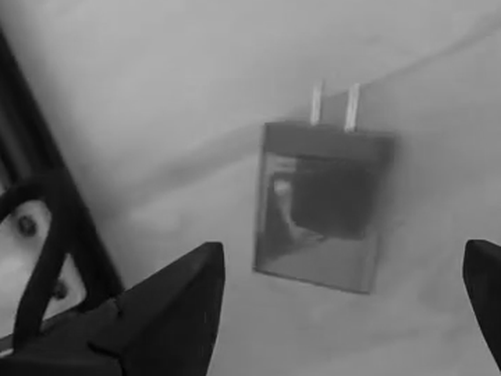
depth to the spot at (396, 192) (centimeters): 18
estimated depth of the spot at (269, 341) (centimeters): 21
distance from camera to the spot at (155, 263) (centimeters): 23
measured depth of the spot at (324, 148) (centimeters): 17
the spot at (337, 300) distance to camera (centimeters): 20
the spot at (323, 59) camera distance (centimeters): 18
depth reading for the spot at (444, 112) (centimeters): 16
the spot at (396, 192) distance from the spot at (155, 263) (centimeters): 12
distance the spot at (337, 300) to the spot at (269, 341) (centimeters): 4
